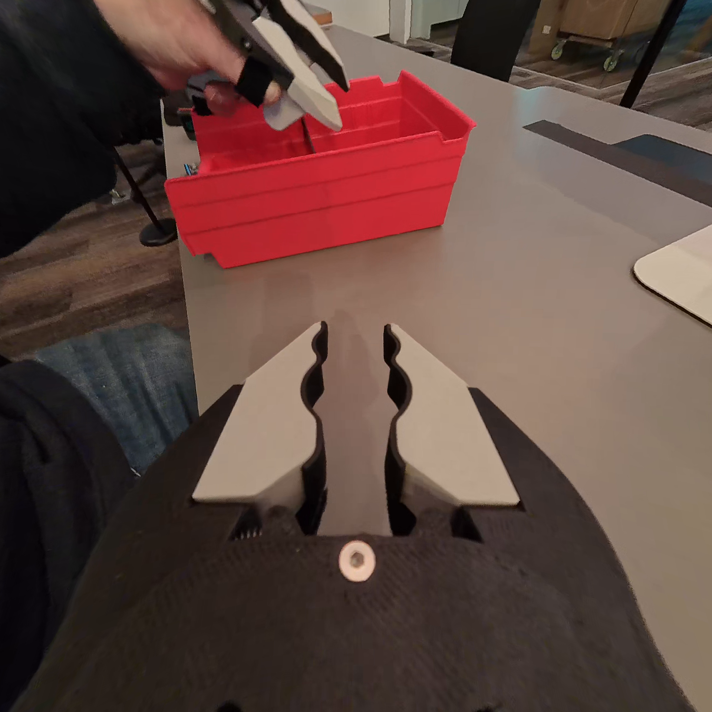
**Question:** please estimate depth for the spot at pixel <389, 281>
Give it in millimeters. Just the number.
**Answer:** 311

**Question:** Let me check the distance from the spot at pixel <128, 200> to the spot at pixel <669, 76>. Give it in millimeters. Just the number.
**Answer:** 4295

**Question:** How far is the spot at pixel <73, 281> from me, looking through this camera? Give it in millimeters. Just the number.
**Answer:** 1527

**Question:** Figure out whether the spot at pixel <522, 475> or the spot at pixel <108, 86> is nearer the camera.
**Answer:** spot at pixel <522, 475>

**Question:** Please tell me the depth of the spot at pixel <128, 200> as seen from the camera. Give it in millimeters. Just the number.
**Answer:** 2007

**Question:** Need depth of the spot at pixel <669, 76> from the camera. Give it in millimeters. Just the number.
**Answer:** 2438

**Question:** Does the spot at pixel <386, 413> lie beyond 500 mm of the camera?
**Answer:** No.

